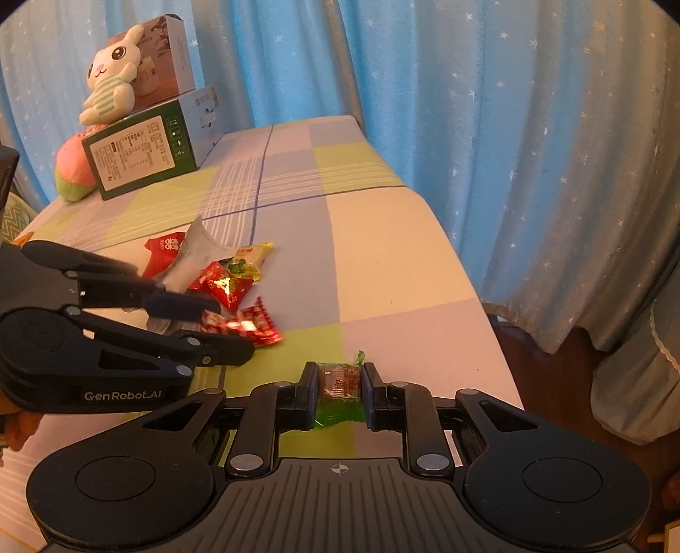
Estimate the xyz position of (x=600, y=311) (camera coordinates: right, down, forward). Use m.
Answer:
(0.980, 0.064, 0.898)

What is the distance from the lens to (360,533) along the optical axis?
40 millimetres

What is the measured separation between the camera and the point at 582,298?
77.4 centimetres

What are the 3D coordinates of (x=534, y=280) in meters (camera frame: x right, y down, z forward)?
(0.644, -0.047, 0.908)

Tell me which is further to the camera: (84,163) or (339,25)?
(339,25)

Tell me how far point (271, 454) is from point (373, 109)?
0.748 m

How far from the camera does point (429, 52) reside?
1.719 ft

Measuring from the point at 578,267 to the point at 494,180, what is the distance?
1.257 feet

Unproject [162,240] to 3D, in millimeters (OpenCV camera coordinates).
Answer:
(-165, -50, 264)

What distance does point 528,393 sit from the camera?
910 millimetres

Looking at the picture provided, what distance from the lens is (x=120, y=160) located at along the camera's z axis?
406 millimetres

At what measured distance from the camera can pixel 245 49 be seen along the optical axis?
543 millimetres

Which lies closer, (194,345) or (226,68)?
(194,345)

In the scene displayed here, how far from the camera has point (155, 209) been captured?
369 millimetres

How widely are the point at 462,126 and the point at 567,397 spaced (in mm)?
943

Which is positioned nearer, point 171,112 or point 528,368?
point 171,112

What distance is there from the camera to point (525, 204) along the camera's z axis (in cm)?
74.8

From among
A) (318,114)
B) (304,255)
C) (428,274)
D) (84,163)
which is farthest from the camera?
(318,114)

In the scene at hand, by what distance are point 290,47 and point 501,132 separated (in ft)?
1.780

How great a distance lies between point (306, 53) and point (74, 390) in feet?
2.583

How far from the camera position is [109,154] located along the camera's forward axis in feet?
1.291

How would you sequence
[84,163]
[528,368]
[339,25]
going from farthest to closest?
1. [528,368]
2. [339,25]
3. [84,163]

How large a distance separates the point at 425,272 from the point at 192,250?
0.619ft
